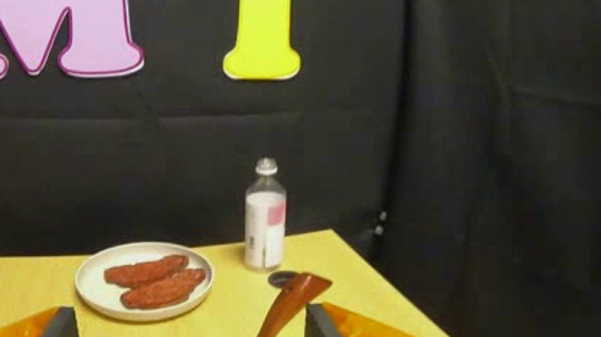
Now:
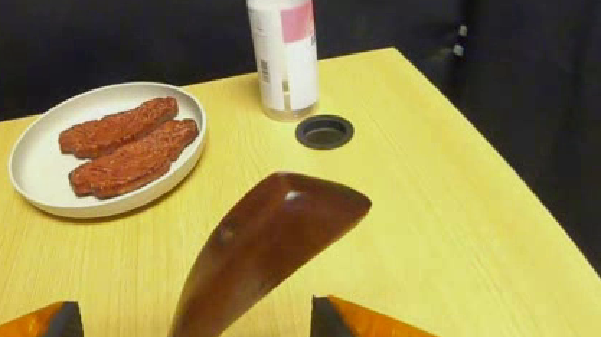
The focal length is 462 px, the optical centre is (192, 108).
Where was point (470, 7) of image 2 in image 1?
[390, 198]
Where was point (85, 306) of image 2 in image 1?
out of view
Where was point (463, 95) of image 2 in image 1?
[382, 263]
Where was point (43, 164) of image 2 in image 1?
[96, 287]
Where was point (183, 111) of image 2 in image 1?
[193, 263]
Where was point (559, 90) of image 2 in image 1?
[455, 253]
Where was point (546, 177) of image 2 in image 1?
[447, 317]
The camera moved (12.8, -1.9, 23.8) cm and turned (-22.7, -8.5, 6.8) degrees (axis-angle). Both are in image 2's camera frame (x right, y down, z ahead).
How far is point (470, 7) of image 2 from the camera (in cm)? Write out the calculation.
Same point in image 1: (390, 198)
Lens distortion: too large to triangulate
Estimated depth: about 67.8 cm
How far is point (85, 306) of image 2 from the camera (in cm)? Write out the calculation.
Same point in image 1: out of view, so can't triangulate
Estimated depth: about 29.2 cm
